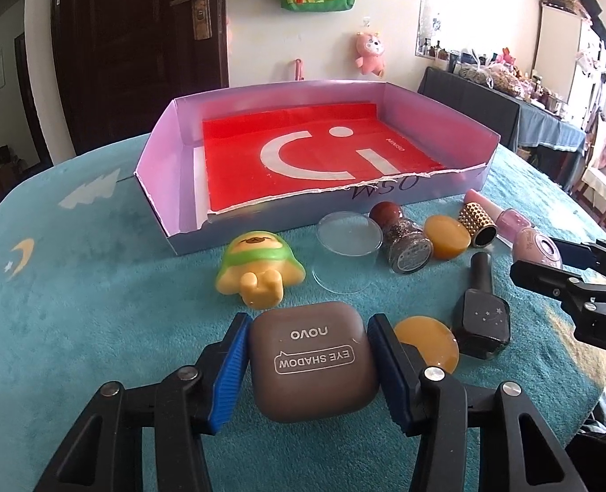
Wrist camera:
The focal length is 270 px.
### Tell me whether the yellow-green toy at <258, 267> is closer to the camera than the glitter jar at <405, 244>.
yes

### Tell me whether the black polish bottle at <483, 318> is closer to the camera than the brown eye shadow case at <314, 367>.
no

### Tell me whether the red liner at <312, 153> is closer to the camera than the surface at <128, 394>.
no

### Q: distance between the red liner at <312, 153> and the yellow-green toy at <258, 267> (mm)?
I get 196 millimetres.

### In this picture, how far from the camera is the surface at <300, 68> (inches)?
It's about 41.6 inches away.

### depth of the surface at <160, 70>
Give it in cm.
It's about 72.6 centimetres away.

